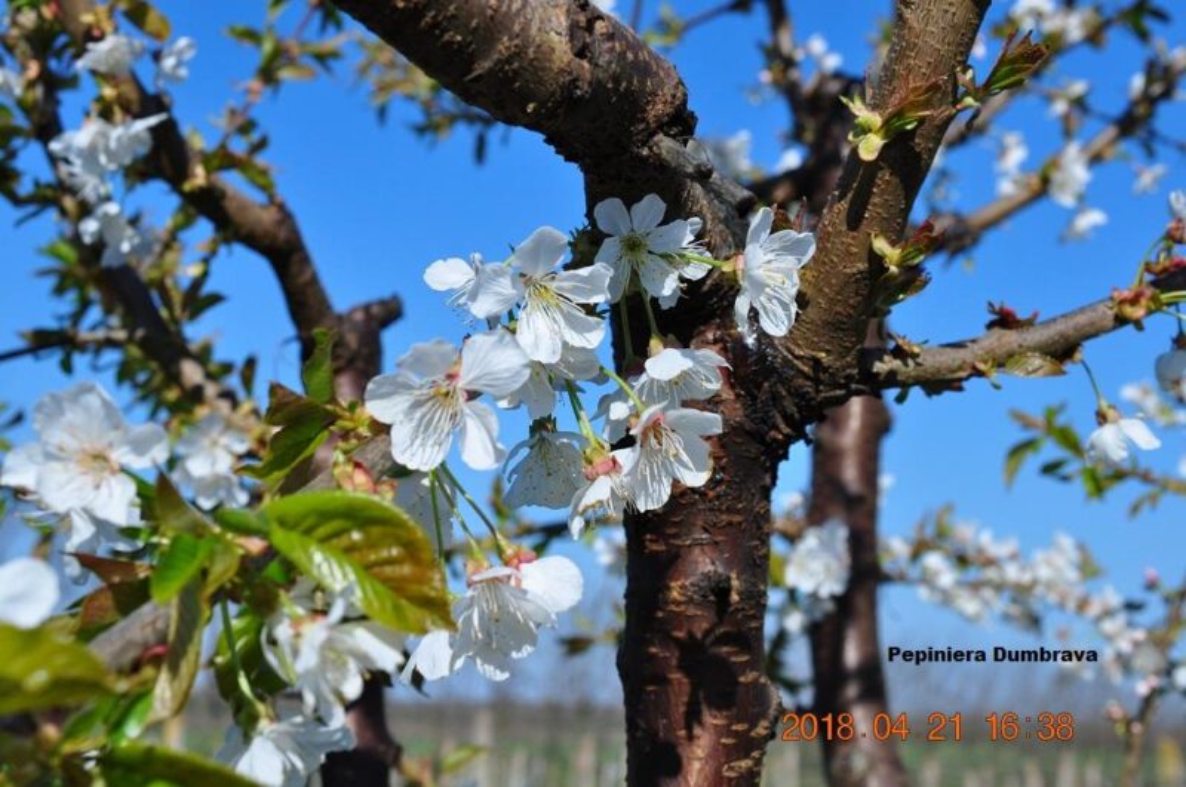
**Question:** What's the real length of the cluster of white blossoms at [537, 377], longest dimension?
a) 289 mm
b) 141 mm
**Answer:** b

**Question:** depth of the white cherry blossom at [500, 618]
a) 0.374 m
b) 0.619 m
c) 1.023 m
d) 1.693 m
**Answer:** a

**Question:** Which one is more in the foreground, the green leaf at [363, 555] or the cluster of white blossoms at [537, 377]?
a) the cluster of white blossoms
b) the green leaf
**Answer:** b

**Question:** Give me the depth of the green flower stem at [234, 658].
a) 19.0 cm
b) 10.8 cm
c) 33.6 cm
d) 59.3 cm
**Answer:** c

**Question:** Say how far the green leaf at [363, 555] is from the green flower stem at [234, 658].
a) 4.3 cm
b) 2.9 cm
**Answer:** a

